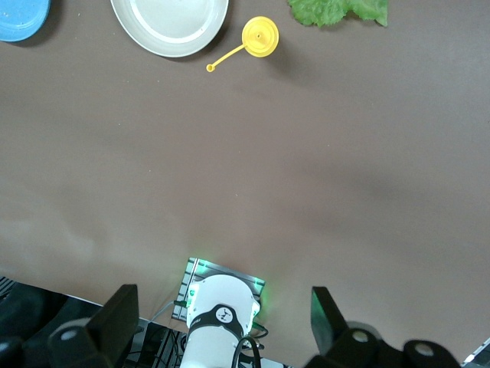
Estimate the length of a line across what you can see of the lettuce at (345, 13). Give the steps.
Real span ≈ 14.9 cm
Endpoints: (292, 13), (387, 13)
Span in the image = 387 - 292 = 95 px
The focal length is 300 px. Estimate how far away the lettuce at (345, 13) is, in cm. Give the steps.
Distance from the camera = focal length · real span / span in the image = 300 · 14.9 / 95 = 47.1 cm
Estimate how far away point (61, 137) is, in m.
0.622
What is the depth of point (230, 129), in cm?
57.7
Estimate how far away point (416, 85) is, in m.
0.510
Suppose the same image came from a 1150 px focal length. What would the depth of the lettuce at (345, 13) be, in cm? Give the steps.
Distance from the camera = focal length · real span / span in the image = 1150 · 14.9 / 95 = 180.4 cm
